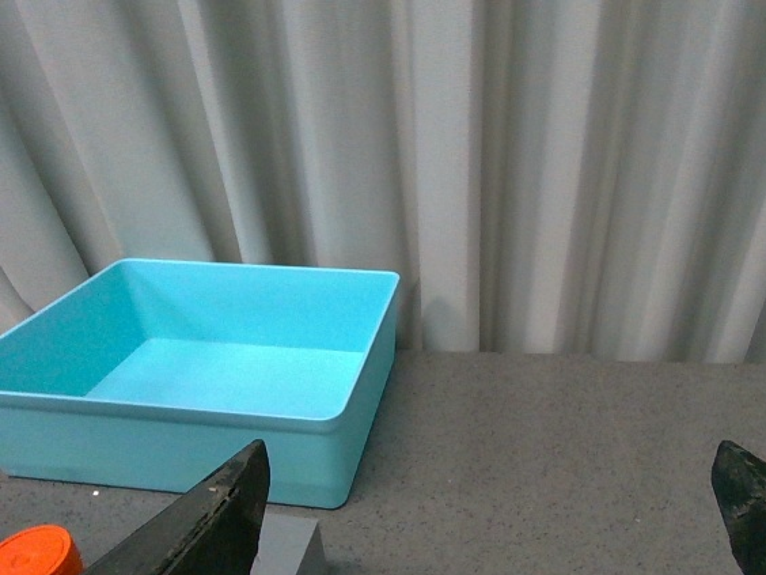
the cylinder seen at (34, 567) in-plane gripper correction: left: 9in, down: 7in
fingertip-to-box seen at (205, 435) lateral offset: left: 7in
the cylinder seen at (34, 567) approach depth from the gripper tips: 4in
forward TCP travel left to the box seen at (205, 435): 9in
